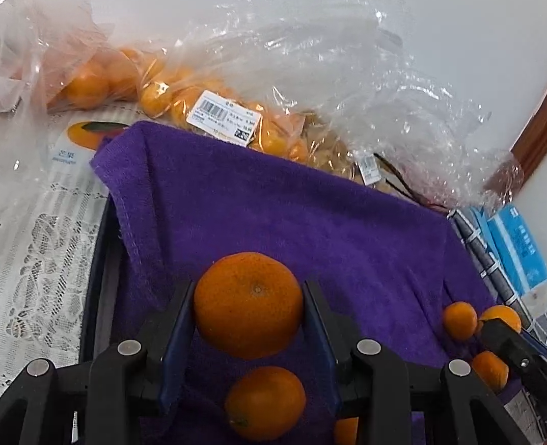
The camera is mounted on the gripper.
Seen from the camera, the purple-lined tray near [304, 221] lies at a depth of 24.0 centimetres.
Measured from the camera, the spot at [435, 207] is 34.1 centimetres away.
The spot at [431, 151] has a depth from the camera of 41.0 centimetres.
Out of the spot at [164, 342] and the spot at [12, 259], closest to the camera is the spot at [164, 342].
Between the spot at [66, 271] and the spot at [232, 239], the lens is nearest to the spot at [66, 271].
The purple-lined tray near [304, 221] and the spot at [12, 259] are 19.8 centimetres apart.
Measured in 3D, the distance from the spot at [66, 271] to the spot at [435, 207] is 36.7 centimetres.
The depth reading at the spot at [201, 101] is 25.6 centimetres.
